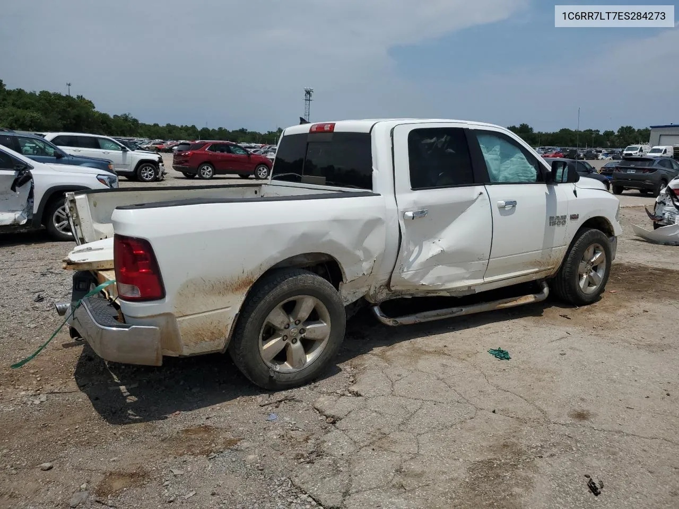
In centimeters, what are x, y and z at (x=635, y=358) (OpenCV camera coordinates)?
(244, 86, 476)

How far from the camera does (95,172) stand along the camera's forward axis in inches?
380

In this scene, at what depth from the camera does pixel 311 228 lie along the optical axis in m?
3.88

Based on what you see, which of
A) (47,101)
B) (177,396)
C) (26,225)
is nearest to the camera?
(177,396)

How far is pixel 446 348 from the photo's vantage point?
4.91 metres

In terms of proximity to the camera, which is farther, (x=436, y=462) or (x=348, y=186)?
(x=348, y=186)

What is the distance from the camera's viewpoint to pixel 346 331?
525 centimetres

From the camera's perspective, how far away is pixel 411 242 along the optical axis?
4504 mm

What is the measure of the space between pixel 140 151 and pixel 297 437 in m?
19.9

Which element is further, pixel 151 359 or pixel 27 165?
pixel 27 165

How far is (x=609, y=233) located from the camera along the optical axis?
20.9ft

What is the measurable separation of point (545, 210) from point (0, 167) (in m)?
7.83

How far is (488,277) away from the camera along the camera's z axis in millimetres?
5172

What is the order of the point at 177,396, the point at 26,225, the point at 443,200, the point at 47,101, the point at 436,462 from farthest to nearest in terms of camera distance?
the point at 47,101 > the point at 26,225 > the point at 443,200 > the point at 177,396 > the point at 436,462

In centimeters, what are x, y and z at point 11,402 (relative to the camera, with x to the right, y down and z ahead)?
(-216, 98, 379)

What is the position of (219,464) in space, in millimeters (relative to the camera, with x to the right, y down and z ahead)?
(-651, 1142, 3137)

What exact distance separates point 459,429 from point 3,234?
9.32 m

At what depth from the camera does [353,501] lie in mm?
2816

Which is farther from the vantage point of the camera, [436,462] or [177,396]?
[177,396]

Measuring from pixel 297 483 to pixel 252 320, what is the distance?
1.12 meters

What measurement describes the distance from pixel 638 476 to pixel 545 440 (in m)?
0.51

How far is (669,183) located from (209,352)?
10381 mm

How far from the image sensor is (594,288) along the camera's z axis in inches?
246
